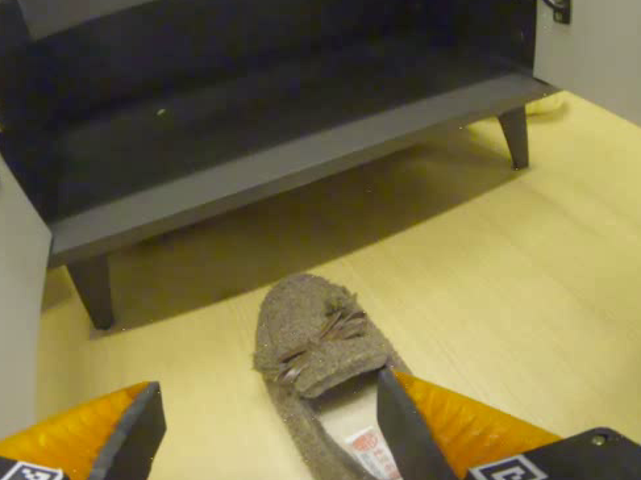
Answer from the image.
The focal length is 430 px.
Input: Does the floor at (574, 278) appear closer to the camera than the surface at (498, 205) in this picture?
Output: Yes
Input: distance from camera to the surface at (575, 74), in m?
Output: 0.309 m
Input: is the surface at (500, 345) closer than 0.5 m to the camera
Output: Yes
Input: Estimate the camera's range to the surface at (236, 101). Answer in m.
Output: 0.362 m
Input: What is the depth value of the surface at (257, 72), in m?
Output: 0.412 m
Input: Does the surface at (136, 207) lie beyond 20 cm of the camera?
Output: Yes
